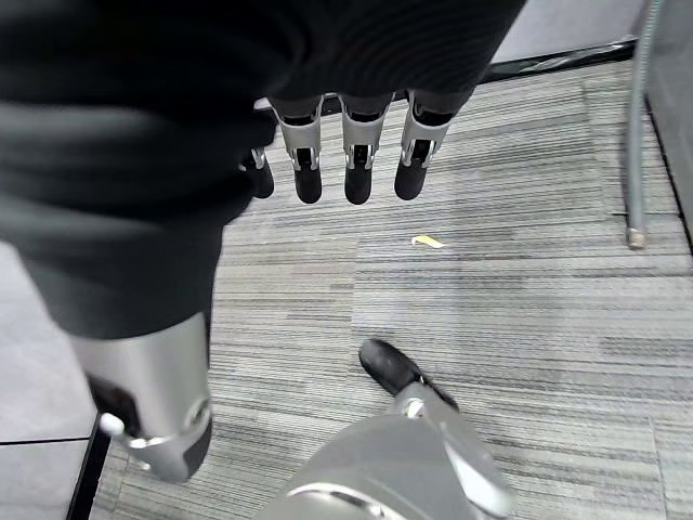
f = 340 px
how much further is the surface at (x=296, y=209) than the surface at (x=287, y=127) from the cam
(Unit: centimeters)
71.2
How far is the surface at (x=646, y=452) from where the picture was taken, in centimeters?
49.5
In terms of distance to the camera, which is greater: the surface at (x=234, y=494) or the surface at (x=148, y=388)?
surface at (x=234, y=494)
Compute the depth of the surface at (x=243, y=493) in camera coordinates. (Unit: centimeters)
66.0
Tell me the distance from the viewpoint to the surface at (x=135, y=424). (Unit: centimeters)
7.2
I want to know how far the surface at (x=296, y=209) is from the surface at (x=135, y=424). (Unit: centimeters)
80.3
